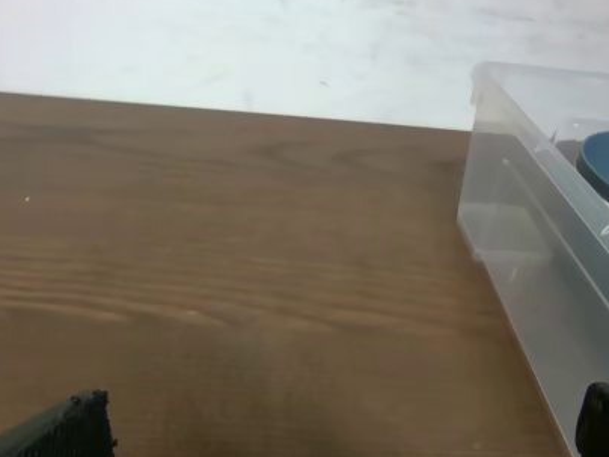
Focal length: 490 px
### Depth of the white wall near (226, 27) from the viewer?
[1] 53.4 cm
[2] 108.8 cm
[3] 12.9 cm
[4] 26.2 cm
[1] 53.4 cm

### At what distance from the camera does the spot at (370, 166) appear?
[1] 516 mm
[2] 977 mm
[1] 516 mm

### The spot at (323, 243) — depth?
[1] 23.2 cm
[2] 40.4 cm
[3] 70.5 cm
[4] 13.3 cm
[2] 40.4 cm

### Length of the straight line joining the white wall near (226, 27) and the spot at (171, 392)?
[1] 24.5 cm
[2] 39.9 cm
[2] 39.9 cm

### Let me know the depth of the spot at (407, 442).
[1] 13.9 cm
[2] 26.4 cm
[2] 26.4 cm

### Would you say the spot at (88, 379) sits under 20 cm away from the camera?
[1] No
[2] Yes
[1] No

